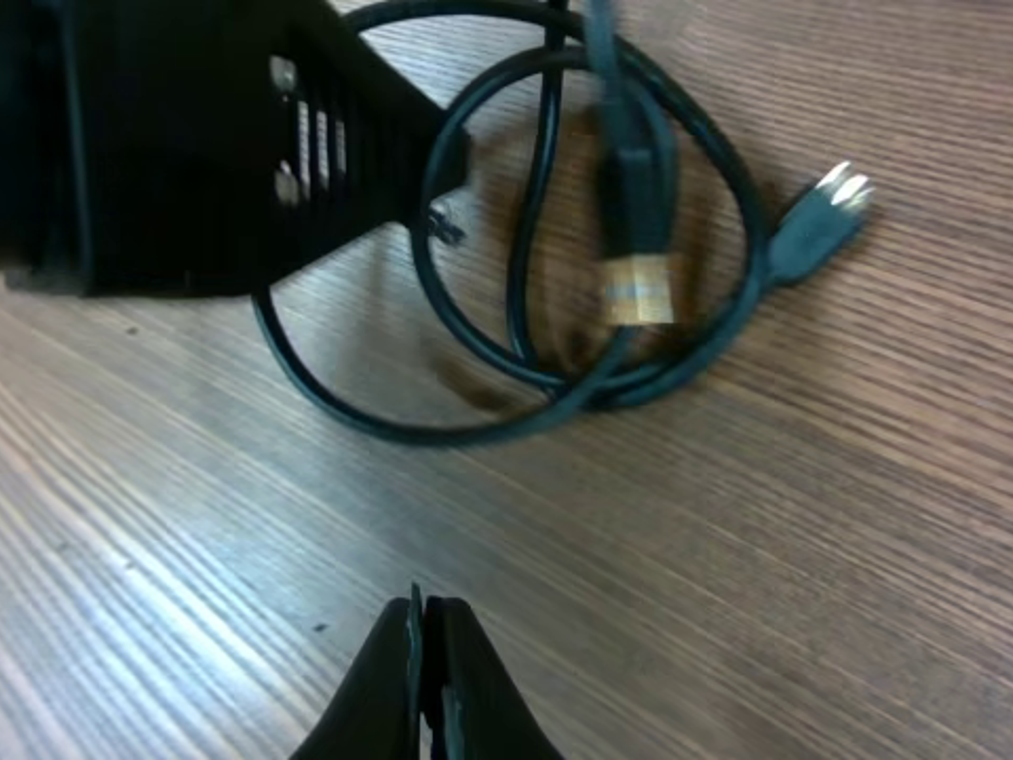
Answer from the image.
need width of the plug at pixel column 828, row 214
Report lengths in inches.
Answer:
0.6
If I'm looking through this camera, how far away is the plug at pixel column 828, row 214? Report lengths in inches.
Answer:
6.2
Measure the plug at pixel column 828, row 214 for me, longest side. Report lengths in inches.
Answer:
1.3
